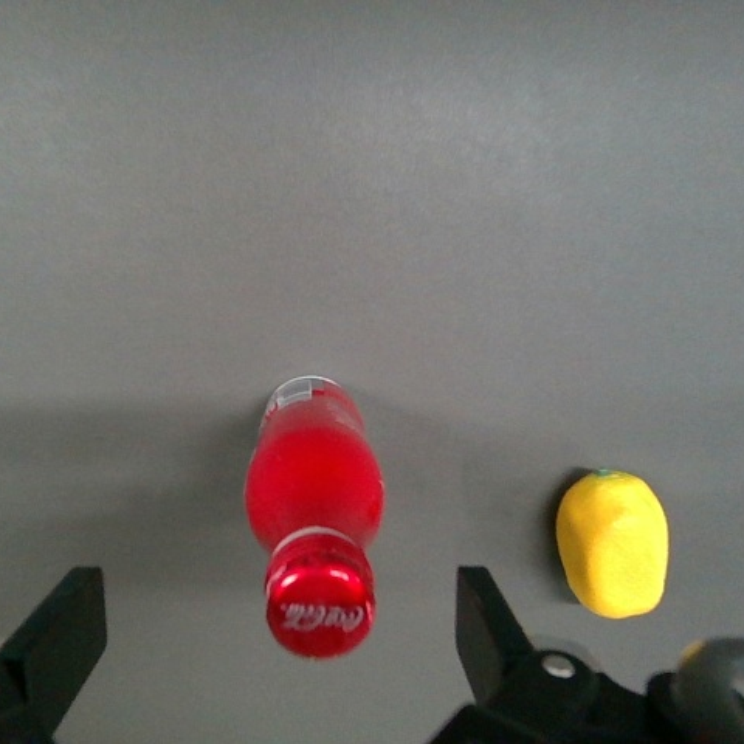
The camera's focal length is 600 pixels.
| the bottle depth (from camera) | 19 cm |
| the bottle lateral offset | right 1 cm |
